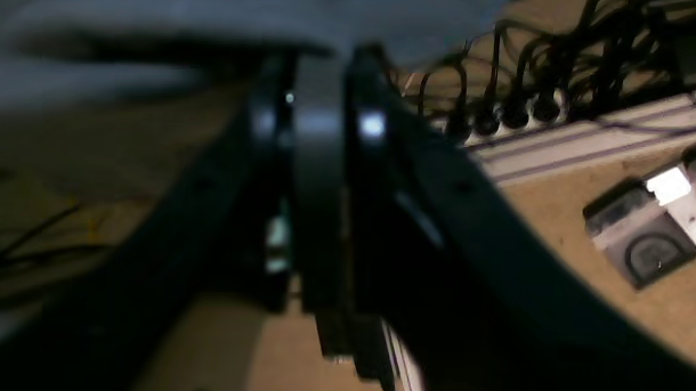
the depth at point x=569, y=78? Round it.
83 cm
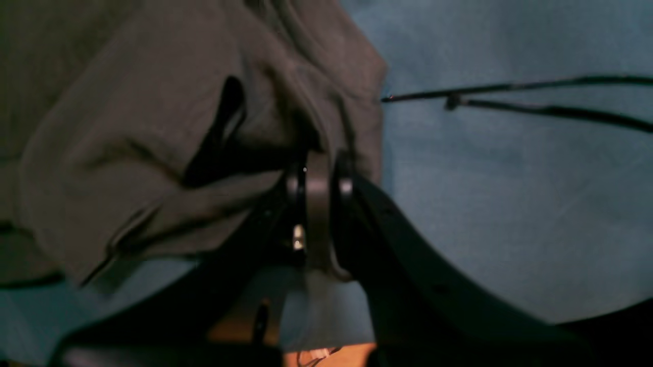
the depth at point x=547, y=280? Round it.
13 cm
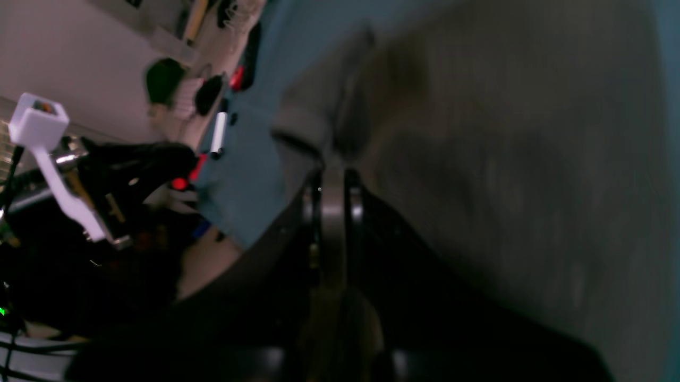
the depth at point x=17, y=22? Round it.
102 cm
